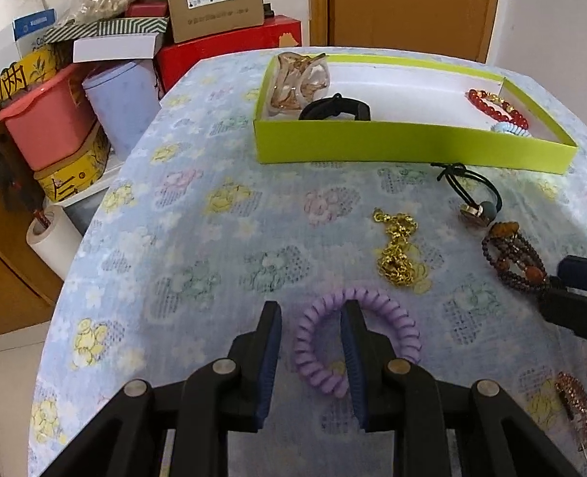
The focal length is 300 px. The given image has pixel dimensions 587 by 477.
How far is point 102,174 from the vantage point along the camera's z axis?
26.08 inches

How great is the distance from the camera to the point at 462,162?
0.190 metres

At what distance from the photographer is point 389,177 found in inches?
7.29

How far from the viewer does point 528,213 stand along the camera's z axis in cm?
16.0

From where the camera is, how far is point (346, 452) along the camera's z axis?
0.300 feet

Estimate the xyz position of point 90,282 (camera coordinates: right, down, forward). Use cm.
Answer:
(-12.2, 2.7, 14.6)

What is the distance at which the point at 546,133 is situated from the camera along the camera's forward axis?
20.3 centimetres

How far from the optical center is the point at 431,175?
0.607 feet

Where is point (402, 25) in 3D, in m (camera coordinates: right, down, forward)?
(0.394, -0.794, 0.845)

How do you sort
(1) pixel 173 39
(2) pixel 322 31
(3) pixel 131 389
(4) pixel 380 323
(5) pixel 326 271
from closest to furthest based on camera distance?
(3) pixel 131 389 → (4) pixel 380 323 → (5) pixel 326 271 → (1) pixel 173 39 → (2) pixel 322 31

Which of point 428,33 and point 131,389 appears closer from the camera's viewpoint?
point 131,389

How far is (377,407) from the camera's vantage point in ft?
0.220

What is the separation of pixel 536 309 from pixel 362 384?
4.69 inches

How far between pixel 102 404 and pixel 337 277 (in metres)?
0.133

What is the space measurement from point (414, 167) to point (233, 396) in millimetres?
180

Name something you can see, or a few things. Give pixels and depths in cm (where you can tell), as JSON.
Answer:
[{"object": "purple spiral hair tie", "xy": [391, 310]}, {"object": "gold chain", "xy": [398, 255]}, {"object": "rhinestone hair clip", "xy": [577, 404]}, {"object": "green tray", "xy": [411, 142], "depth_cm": 18.1}, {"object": "black band", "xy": [335, 109]}]

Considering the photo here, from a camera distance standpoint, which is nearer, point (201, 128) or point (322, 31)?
point (201, 128)

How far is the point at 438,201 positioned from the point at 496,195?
4.9cm
